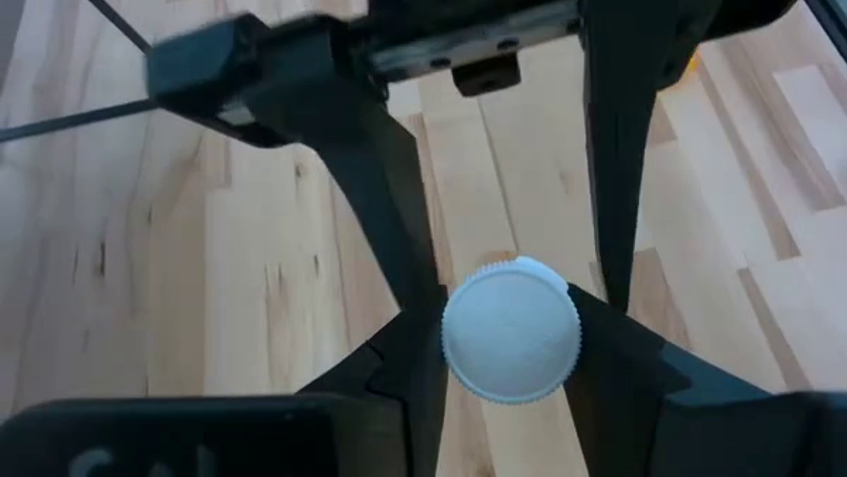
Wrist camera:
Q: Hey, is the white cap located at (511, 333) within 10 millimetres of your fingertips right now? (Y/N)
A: N
